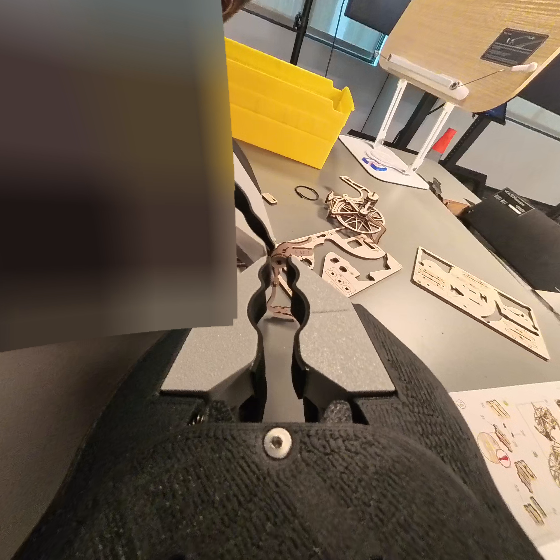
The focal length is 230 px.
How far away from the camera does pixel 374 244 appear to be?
1.028ft

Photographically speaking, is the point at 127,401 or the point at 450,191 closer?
the point at 127,401

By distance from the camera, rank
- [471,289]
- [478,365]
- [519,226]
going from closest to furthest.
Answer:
[478,365] → [471,289] → [519,226]

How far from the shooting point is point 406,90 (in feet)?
7.42

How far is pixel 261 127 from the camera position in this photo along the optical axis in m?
0.39

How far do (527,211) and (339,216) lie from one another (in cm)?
44.6

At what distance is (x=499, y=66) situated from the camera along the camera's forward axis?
35.7 centimetres

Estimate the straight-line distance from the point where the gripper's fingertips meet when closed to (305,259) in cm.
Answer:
10.8

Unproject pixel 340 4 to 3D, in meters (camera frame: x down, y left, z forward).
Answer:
(-2.327, -0.511, 1.983)

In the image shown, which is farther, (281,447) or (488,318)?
(488,318)

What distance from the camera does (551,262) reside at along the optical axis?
1.355 ft

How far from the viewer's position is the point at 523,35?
0.34 meters

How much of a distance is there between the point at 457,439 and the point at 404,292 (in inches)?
9.44

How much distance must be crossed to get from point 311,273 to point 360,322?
0.04 m

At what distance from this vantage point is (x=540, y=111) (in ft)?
8.97

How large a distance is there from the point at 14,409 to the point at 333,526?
0.547 ft

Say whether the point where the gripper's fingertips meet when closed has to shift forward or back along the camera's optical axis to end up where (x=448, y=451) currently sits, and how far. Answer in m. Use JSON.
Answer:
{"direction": "back", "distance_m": 0.101}

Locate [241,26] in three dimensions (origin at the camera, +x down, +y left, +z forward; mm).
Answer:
(-2152, 323, 1996)

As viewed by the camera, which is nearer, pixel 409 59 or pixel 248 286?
pixel 248 286

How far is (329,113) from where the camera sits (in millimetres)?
358

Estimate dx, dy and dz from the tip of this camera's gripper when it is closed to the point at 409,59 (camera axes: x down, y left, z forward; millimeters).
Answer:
(-431, -261, 321)

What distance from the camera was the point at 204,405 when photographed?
0.203 ft

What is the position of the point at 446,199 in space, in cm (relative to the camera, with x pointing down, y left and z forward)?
(-18.1, -37.5, 52.8)

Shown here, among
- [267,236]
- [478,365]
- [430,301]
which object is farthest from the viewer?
[430,301]

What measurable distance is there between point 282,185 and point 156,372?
0.34 metres

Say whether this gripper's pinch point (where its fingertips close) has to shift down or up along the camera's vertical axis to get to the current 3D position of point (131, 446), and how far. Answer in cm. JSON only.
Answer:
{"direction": "down", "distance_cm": 5.1}

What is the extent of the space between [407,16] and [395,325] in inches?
26.22
